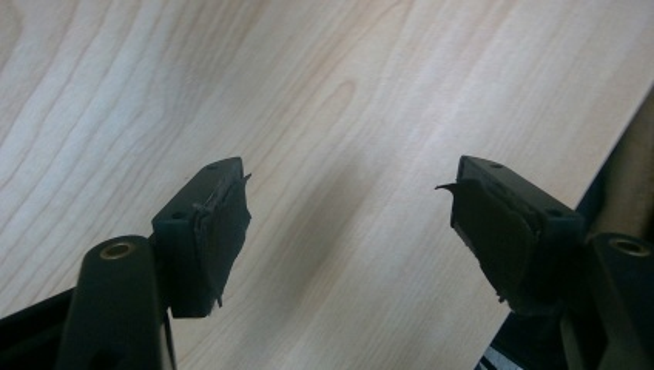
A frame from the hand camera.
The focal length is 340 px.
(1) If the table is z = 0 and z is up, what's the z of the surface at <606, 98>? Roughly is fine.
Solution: 0 cm
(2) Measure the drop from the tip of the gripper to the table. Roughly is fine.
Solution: 4 cm
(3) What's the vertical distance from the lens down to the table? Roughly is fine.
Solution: 15 cm
